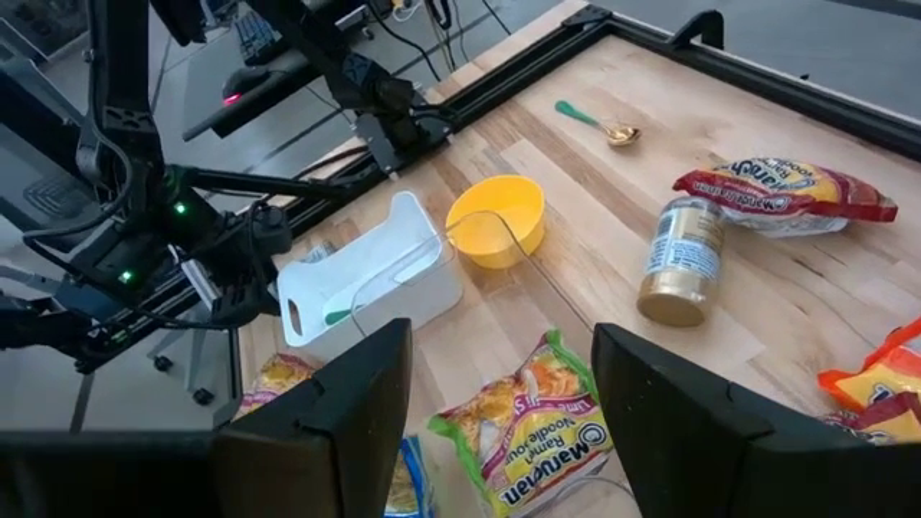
(1) What horizontal direction, left or right, takes the can seen at 677,297 to the noodle packet seen at 528,433 in this picture?
A: right B: left
Solution: B: left
(2) robot gripper, reach the noodle packet seen at 528,433: which vertical image direction?
A: up B: down
Solution: B: down
